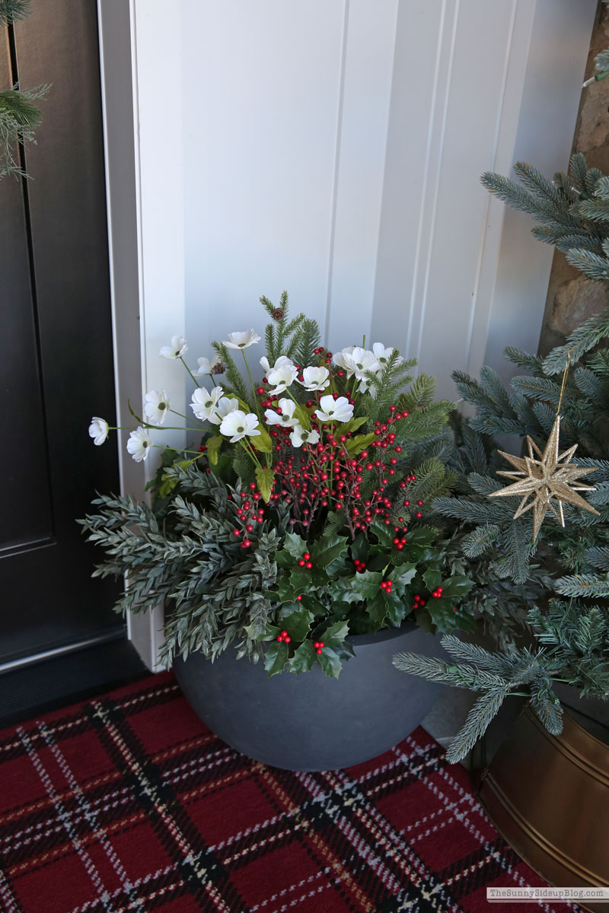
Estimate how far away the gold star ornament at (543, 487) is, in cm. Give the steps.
Opposite edges: (548, 437), (598, 513)
Physical size ≈ 13.8 cm
Size in pixels = √((598 - 548)² + (513 - 437)²) = 91 px
Focal length ≈ 710 px
Depth = focal length × physical size / size in pixels = 710 × 13.8 / 91 = 107.7 cm
